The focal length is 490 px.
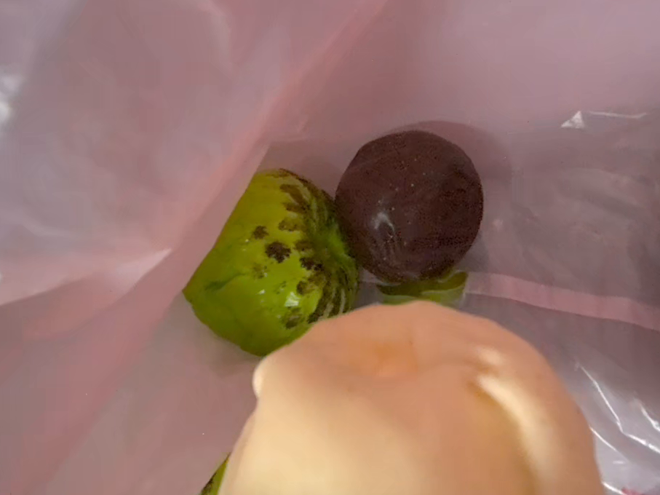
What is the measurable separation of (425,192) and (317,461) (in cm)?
13.0

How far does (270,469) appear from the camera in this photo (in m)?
0.072

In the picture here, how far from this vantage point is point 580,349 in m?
0.191

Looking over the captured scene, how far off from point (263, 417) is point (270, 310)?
11.4 cm

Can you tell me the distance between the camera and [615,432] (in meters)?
0.180

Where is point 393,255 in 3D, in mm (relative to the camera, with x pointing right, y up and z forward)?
(26, -3, 188)

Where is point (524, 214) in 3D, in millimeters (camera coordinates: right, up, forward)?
(88, 14, 209)

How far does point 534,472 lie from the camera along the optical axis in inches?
2.54

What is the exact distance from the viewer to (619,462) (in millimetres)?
178

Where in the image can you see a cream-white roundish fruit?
(415, 493)

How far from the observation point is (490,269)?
213 millimetres

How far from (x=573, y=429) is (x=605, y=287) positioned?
147mm

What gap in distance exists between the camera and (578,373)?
0.190 m

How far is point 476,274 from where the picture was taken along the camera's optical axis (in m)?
0.215
